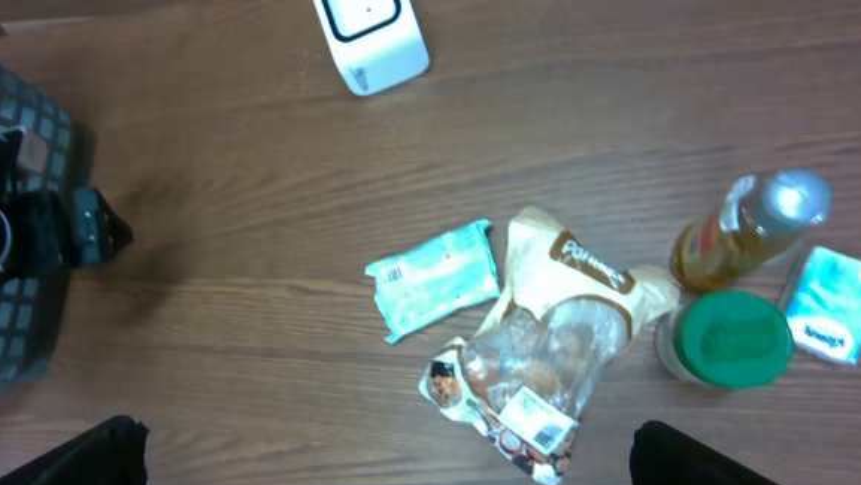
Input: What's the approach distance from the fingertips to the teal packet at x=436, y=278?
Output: Roughly 33 centimeters.
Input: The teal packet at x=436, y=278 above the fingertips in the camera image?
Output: Yes.
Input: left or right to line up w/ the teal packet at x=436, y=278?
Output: Right.
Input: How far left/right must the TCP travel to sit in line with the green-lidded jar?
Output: Right: 21 centimeters.
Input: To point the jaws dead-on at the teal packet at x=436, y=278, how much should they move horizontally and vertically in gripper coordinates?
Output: Right: 3 centimeters, down: 12 centimeters.
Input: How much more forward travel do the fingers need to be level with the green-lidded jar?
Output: Roughly 20 centimeters.
